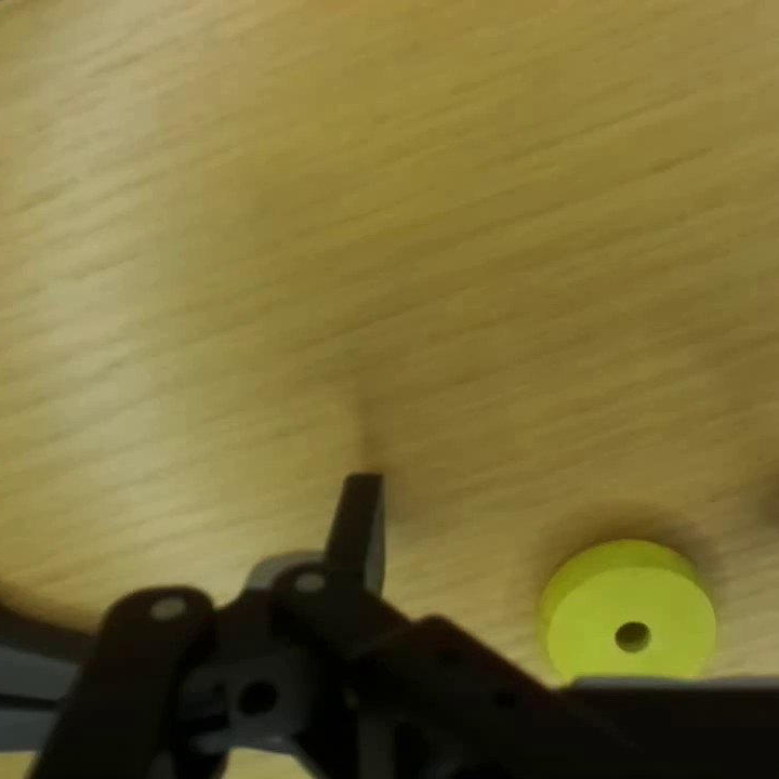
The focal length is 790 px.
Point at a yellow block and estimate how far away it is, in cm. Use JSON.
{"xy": [625, 602], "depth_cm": 16.9}
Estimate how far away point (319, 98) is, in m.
0.14
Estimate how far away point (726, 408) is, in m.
0.16
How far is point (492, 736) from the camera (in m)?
0.08
